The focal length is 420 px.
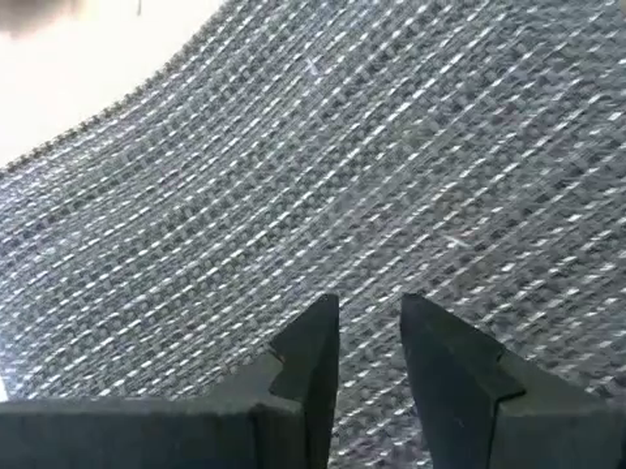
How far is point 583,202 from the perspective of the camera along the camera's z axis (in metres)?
0.11

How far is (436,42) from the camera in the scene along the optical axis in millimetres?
139

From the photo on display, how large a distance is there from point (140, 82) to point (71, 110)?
0.142 ft

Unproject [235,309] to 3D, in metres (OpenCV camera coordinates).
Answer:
(-0.027, 0.026, 0.148)

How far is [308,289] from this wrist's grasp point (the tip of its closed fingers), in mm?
33

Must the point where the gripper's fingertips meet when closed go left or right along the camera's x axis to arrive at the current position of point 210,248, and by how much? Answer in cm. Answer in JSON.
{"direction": "left", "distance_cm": 5.3}

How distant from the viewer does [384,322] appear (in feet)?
0.41

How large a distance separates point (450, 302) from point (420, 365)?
0.117 feet

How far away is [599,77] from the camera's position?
115 mm

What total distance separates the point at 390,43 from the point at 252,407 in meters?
0.14

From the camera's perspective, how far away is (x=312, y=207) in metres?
0.14

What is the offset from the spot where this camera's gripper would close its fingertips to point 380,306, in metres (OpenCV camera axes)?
(0.005, 0.002, 0.018)

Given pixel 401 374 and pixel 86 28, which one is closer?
pixel 401 374

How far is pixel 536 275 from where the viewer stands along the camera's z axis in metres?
0.11

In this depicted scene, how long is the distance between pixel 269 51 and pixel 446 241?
0.10 m

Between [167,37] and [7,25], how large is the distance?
118 mm

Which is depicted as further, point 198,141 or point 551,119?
point 198,141

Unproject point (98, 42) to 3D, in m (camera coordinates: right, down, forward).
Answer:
(-0.100, -0.090, 0.201)

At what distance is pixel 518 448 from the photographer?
2.04 inches

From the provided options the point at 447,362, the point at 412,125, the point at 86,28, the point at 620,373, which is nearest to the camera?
the point at 447,362

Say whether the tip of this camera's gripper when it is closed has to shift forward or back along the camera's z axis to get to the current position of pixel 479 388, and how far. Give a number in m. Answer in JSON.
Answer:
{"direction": "back", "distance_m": 0.047}

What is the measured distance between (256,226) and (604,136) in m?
0.11

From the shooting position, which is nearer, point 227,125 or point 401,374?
point 401,374

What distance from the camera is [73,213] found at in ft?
0.59

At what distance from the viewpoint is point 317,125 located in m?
0.15

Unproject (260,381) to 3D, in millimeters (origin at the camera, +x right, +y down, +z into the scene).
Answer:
(-8, 22, 63)

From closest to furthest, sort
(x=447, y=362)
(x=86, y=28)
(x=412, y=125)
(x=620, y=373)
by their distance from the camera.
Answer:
(x=447, y=362) < (x=620, y=373) < (x=412, y=125) < (x=86, y=28)
